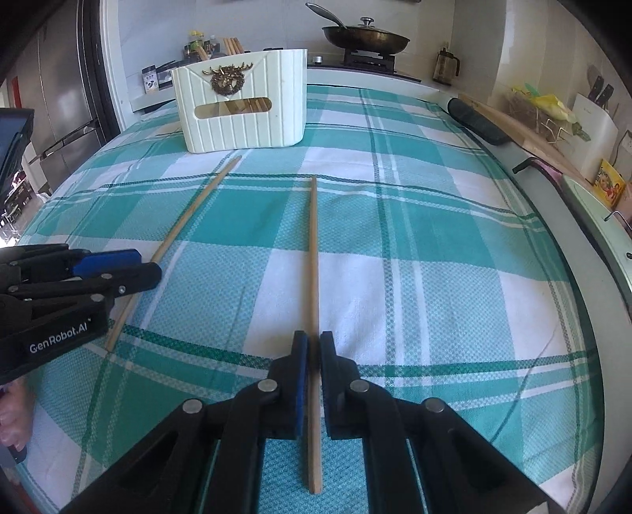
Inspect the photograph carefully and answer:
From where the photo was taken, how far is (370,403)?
68 millimetres

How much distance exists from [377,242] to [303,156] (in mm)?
145

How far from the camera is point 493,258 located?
16.3 centimetres

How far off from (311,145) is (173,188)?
0.555ft

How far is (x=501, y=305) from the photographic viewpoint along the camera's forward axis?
138mm

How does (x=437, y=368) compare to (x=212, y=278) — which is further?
(x=212, y=278)

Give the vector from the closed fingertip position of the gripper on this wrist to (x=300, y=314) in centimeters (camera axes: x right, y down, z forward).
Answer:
(-0.8, -1.3, 0.7)

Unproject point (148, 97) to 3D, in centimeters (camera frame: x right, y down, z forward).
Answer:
(-57.0, -61.4, 52.5)

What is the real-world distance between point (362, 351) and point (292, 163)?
0.655 ft

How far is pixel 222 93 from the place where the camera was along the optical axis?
199 millimetres

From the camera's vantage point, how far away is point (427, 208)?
19.8 cm

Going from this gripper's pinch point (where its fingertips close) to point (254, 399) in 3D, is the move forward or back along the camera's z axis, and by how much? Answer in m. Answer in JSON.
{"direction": "back", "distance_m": 0.060}

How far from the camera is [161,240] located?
6.68 inches

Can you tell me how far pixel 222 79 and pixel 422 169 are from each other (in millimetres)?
247

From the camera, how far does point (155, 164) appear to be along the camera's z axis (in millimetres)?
256

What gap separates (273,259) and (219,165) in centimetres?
15.6

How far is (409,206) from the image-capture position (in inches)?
7.78

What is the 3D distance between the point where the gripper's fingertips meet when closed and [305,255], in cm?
5.9

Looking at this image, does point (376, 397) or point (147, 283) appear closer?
point (376, 397)

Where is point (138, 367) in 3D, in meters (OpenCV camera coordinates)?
(-0.103, 0.055, 0.108)

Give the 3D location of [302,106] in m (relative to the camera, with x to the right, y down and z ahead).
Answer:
(-0.011, -0.199, 0.239)

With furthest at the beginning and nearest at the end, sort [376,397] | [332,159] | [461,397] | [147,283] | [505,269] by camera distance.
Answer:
[332,159]
[505,269]
[147,283]
[461,397]
[376,397]

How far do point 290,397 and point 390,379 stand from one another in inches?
2.52

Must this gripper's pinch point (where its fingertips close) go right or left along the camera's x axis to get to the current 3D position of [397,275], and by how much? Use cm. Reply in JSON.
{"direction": "right", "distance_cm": 5.5}

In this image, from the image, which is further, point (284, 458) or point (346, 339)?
point (346, 339)

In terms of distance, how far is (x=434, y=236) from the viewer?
176 millimetres

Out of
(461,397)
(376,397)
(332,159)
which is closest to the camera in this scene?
(376,397)
